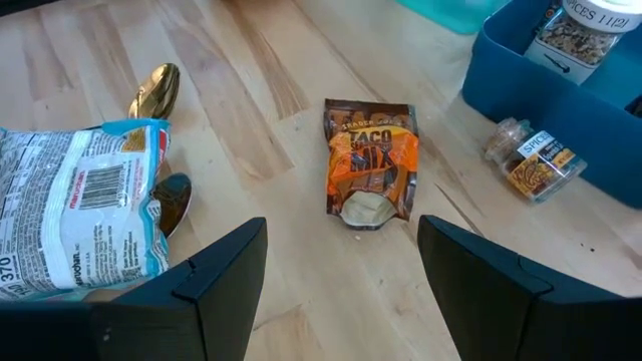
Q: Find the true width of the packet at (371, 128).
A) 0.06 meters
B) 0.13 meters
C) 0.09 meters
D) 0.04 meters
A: A
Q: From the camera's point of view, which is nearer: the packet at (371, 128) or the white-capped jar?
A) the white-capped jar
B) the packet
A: A
